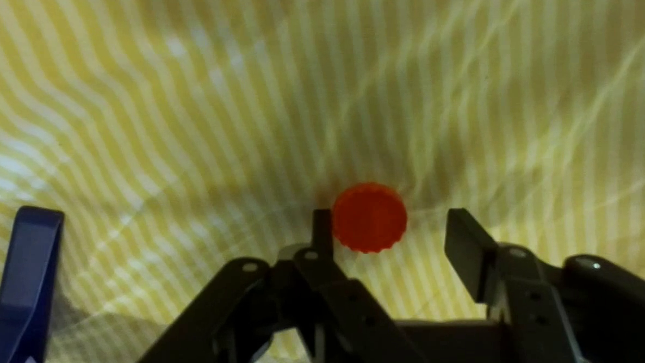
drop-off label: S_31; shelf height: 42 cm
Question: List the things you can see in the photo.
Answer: There is a red bottle cap, a dark blue object at the left edge, a yellow and white striped cloth, and a black gripper.

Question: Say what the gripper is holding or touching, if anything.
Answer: The gripper isn't clearly holding anything, though its left finger is right beside, and may be touching, the round red cap.

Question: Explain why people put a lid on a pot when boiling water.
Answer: A lid traps heat and steam, so the water boils sooner.

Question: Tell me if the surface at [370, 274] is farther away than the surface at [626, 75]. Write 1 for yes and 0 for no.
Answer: 1

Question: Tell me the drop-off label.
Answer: The drop-off label is S_31.

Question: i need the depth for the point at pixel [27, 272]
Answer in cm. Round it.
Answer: The point at pixel [27, 272] sits about 15cm away.

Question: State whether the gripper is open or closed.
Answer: It is open.

